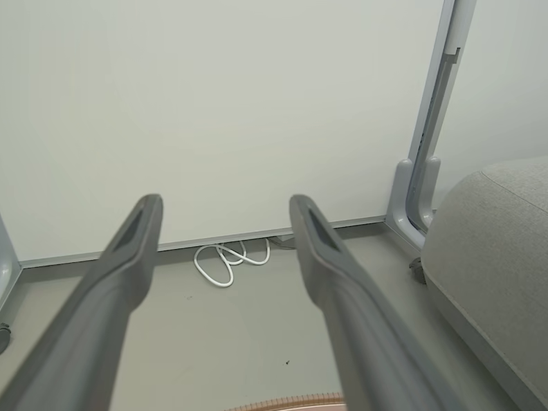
Between the point at (x=288, y=267) and the point at (x=295, y=369), the lens is nearest to the point at (x=295, y=369).
Seen from the camera, the point at (x=399, y=201) lies further off than the point at (x=389, y=5) by about 272 mm.
Between the point at (x=37, y=281) and the point at (x=389, y=5), the distance is 994 mm.
The camera is separated from the point at (x=37, y=281) by 765 mm.
In this image, the depth of the point at (x=526, y=234) is roughly 497 mm.
